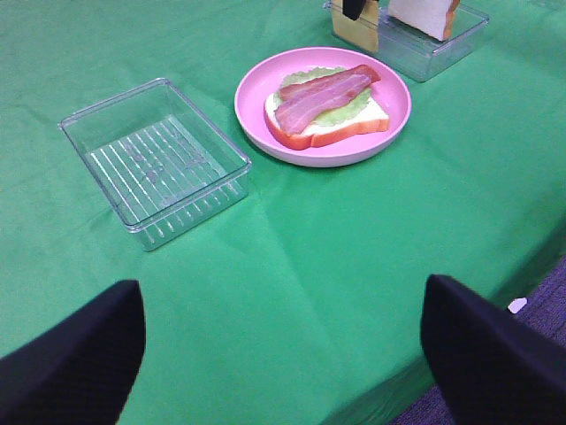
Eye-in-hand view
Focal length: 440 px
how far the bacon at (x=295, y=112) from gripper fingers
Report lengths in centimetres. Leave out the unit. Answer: 40.9
